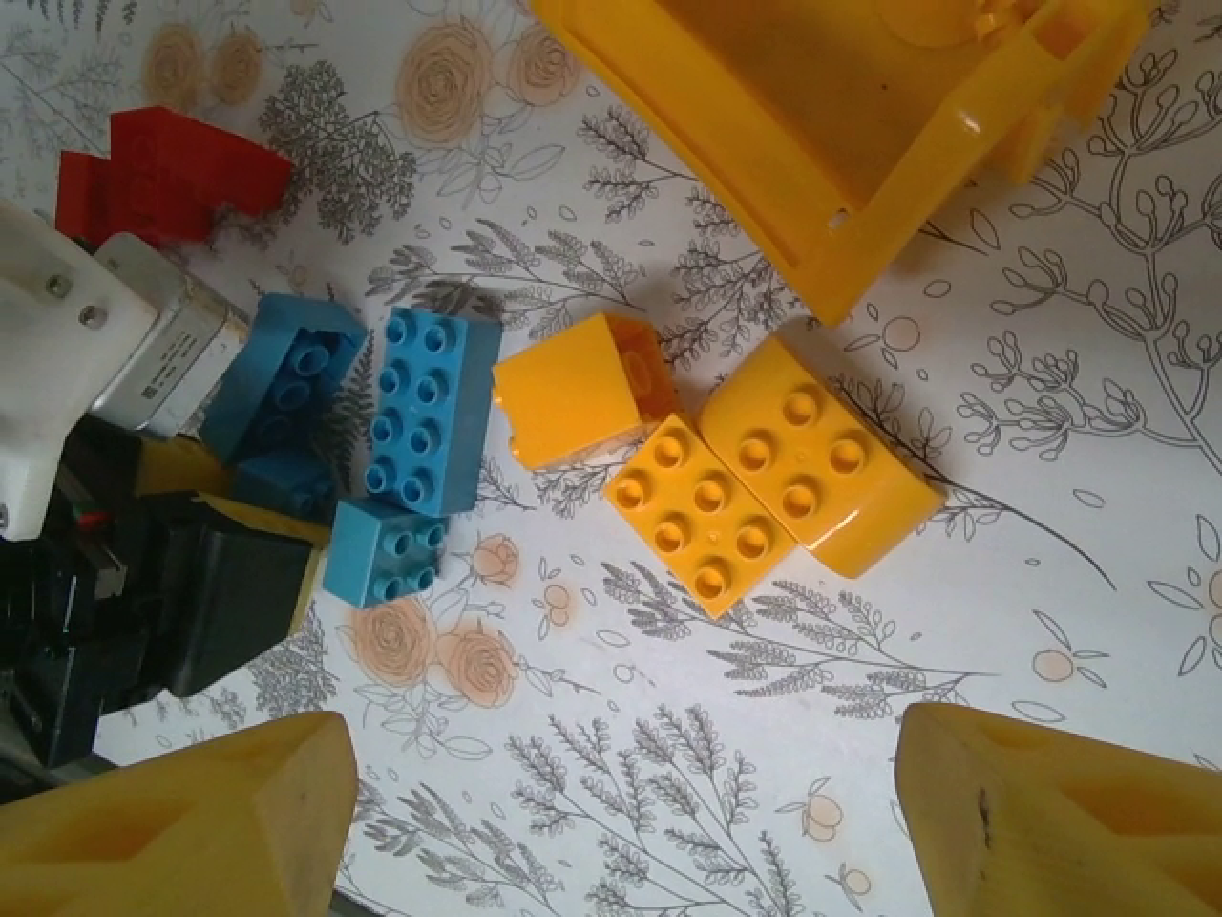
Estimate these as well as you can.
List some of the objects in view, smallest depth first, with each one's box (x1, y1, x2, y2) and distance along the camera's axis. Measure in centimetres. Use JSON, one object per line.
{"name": "yellow toy block", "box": [697, 336, 943, 579], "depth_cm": 18.4}
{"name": "yellow toy block", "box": [533, 0, 1155, 325], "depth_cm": 19.3}
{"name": "yellow toy block", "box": [493, 313, 678, 470], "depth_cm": 19.5}
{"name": "yellow toy block", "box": [605, 415, 794, 619], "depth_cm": 19.7}
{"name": "blue toy block", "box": [365, 309, 502, 516], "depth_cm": 23.4}
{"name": "yellow toy block", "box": [136, 436, 233, 497], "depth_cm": 25.2}
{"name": "blue toy block", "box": [200, 294, 367, 464], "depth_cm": 25.5}
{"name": "red toy block", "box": [111, 107, 292, 216], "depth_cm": 26.1}

